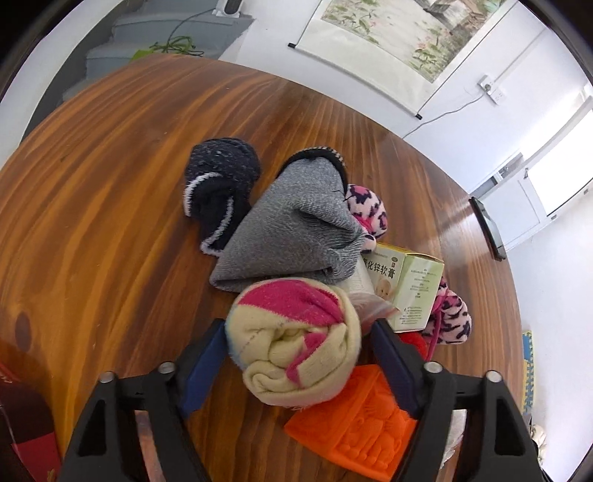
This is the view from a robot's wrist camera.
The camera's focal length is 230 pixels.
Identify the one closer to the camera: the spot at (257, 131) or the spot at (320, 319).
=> spot at (320, 319)
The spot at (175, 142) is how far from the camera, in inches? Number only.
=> 6.7
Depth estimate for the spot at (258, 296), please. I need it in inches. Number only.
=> 4.0
